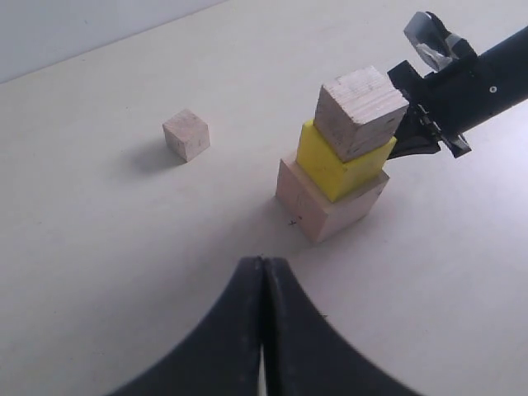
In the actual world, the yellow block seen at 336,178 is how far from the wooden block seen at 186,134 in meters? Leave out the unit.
0.198
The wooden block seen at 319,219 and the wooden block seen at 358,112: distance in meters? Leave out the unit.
0.135
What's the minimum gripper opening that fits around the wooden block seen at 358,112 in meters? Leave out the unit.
0.067
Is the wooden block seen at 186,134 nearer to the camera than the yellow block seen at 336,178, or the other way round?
yellow block
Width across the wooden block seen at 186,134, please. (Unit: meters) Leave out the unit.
0.055
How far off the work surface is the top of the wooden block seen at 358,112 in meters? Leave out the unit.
0.189
